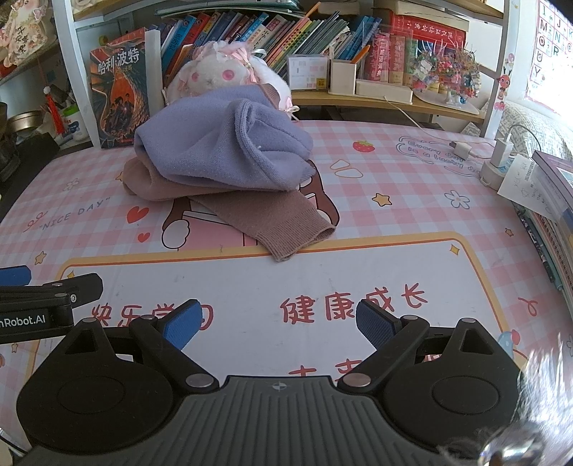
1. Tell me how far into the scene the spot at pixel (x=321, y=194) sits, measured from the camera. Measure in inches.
The range from the camera to the spot at pixel (x=321, y=194) is 12.7 inches.
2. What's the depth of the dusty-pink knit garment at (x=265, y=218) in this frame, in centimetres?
Seen from the camera, the dusty-pink knit garment at (x=265, y=218) lies at a depth of 28.8 centimetres.
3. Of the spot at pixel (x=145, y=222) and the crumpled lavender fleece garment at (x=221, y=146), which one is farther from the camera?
Of the pair the crumpled lavender fleece garment at (x=221, y=146) and the spot at pixel (x=145, y=222), the one farther out is the spot at pixel (x=145, y=222).
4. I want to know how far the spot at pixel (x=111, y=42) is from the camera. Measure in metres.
The spot at pixel (x=111, y=42) appears at a camera distance of 0.335 metres.
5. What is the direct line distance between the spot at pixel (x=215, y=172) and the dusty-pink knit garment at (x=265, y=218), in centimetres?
The Euclidean distance from the spot at pixel (x=215, y=172) to the dusty-pink knit garment at (x=265, y=218) measures 8.3 centimetres.
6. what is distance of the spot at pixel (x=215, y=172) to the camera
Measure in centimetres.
The spot at pixel (x=215, y=172) appears at a camera distance of 22.6 centimetres.
